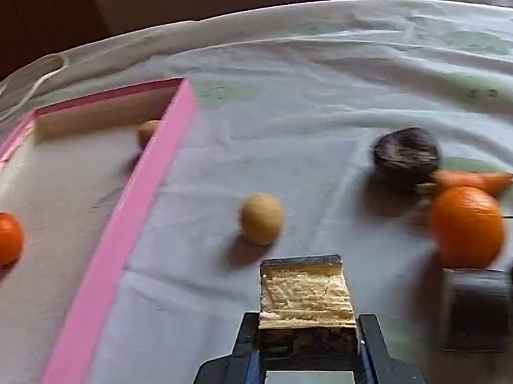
Does a leftward nudge carry the small orange seen at (466,220) toward the centre or away from the centre of the image? Answer: Toward the centre.
In a photo editor, should I drag the tan round fruit seen at (262,214) left or right to bring it horizontally closer to the small orange seen at (466,220)? Answer: Right.
